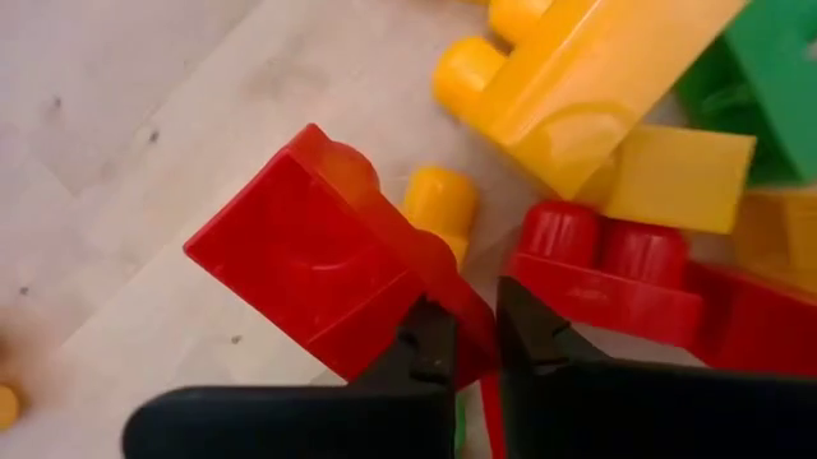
closer one (the red block located at (310,246), the glossy yellow-orange plastic brick located at (557,97))	The red block
the yellow block located at (679,180)_width	0.038 metres
the green block located at (747,88) → the yellow block located at (679,180) length	0.034 metres
spatial distance the red block located at (310,246) to the glossy yellow-orange plastic brick located at (557,97)	0.071 metres
the yellow block located at (679,180) depth value	0.129 metres
